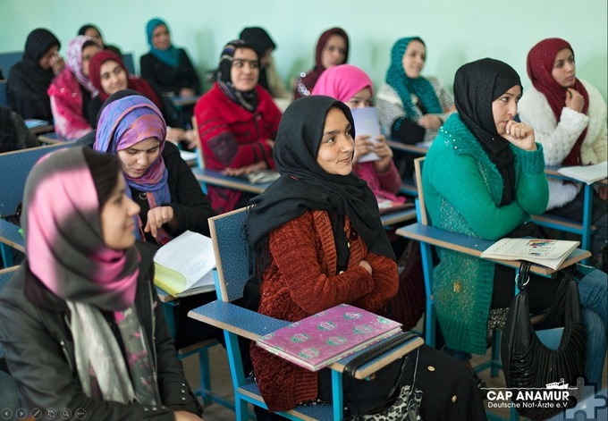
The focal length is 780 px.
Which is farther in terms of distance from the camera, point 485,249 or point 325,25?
point 325,25

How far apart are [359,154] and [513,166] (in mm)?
709

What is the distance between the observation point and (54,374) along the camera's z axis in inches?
60.3

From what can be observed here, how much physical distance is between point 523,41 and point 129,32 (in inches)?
168

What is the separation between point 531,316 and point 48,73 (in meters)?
4.16

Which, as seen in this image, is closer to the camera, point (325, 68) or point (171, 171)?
point (171, 171)

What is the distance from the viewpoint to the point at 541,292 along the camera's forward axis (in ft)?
8.45

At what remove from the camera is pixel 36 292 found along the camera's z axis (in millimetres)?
1515

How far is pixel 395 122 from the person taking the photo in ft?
13.7

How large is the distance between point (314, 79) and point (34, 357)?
11.9ft

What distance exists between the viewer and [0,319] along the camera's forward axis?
156cm

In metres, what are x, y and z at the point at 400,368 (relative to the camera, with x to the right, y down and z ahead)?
(0.25, 0.41, 2.00)

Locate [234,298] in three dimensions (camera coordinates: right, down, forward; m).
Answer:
(-0.19, 0.25, 2.19)

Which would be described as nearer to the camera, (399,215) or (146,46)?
(399,215)

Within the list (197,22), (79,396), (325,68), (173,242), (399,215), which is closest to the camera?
(79,396)

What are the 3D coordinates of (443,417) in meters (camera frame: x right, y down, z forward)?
(0.35, 0.52, 1.97)

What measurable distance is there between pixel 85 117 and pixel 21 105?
0.68 metres

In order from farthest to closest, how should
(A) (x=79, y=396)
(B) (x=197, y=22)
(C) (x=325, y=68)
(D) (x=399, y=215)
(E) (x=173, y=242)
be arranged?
(B) (x=197, y=22) → (C) (x=325, y=68) → (D) (x=399, y=215) → (E) (x=173, y=242) → (A) (x=79, y=396)

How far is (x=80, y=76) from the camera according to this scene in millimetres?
4859

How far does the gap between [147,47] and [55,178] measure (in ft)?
20.2

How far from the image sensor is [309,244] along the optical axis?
2.07 metres

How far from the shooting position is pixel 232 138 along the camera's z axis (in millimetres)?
3688

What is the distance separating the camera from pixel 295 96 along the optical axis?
5086 millimetres
